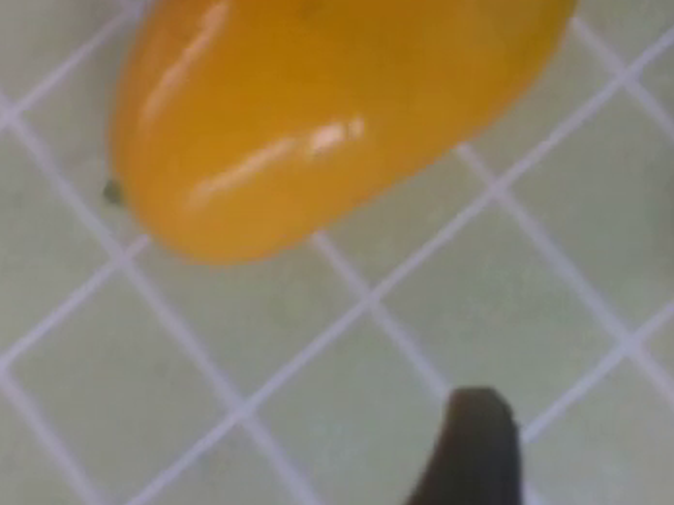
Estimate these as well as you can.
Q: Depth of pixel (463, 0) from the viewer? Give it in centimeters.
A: 23.3 centimeters.
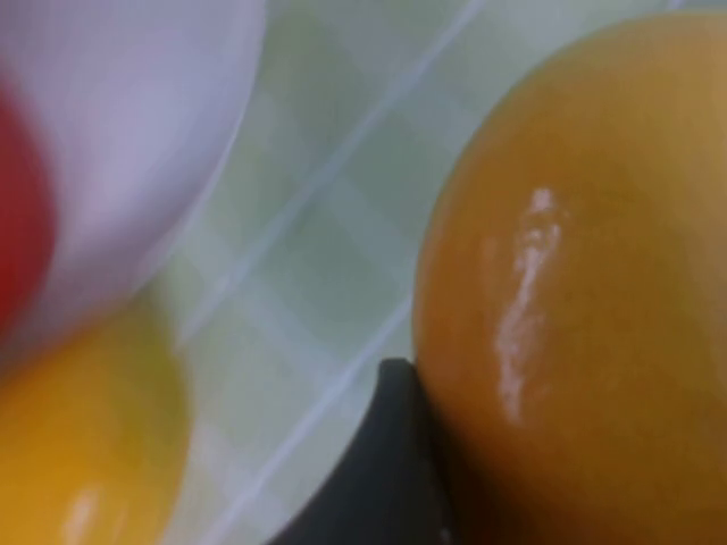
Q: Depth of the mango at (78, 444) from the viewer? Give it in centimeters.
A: 16.3 centimeters.
